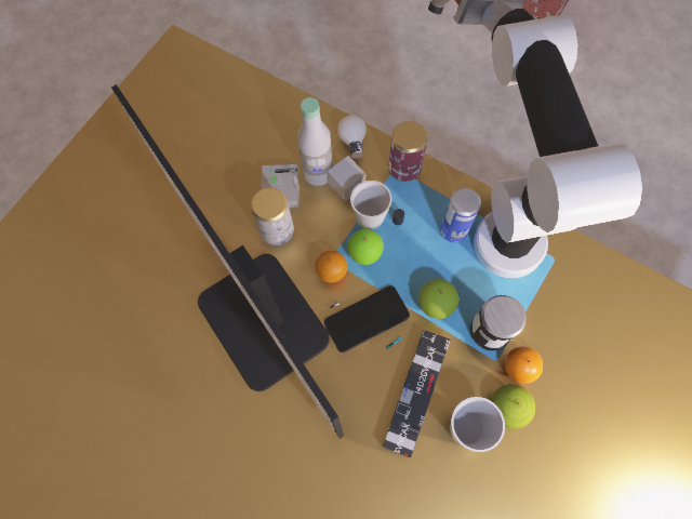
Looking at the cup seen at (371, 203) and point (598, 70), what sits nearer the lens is the cup seen at (371, 203).
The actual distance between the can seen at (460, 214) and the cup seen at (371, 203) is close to 20.5 cm.
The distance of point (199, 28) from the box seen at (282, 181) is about 153.7 cm.
